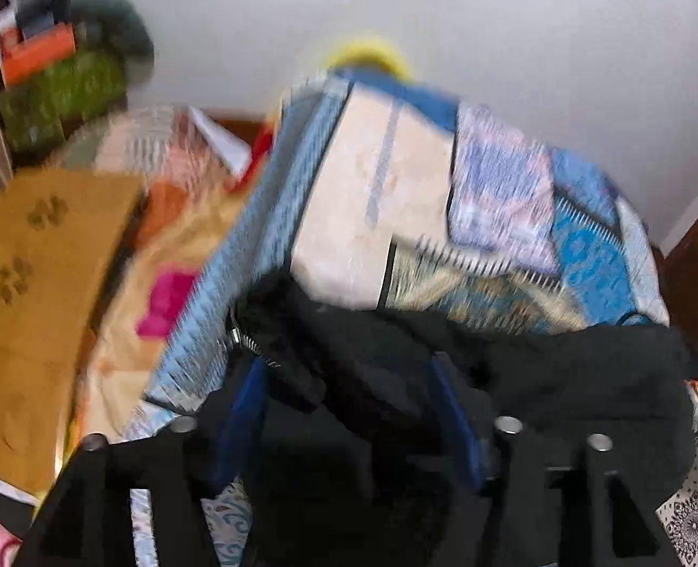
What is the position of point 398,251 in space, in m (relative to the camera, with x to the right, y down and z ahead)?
(0.048, -0.030, 0.313)

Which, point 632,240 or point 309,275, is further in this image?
point 632,240

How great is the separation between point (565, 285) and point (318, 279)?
311 mm

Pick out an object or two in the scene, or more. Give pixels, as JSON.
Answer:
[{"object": "metal zipper", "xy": [236, 337]}]

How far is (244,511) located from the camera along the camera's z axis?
0.544 feet

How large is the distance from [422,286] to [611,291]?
0.338 metres

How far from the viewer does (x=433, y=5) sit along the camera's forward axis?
760 mm

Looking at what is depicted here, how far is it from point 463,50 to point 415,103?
778 mm

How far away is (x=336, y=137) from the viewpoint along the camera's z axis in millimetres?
333

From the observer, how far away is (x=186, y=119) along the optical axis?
559 millimetres

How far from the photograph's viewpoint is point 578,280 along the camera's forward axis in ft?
1.232

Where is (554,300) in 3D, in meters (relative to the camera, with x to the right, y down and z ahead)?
(0.223, 0.020, 0.308)

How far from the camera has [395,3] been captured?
773mm

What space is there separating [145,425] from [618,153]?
1781 mm

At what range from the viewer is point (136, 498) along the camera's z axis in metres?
0.149

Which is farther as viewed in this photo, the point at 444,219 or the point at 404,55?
the point at 404,55

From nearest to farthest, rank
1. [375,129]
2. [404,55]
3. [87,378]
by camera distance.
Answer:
[87,378]
[375,129]
[404,55]

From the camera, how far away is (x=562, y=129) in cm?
104.3
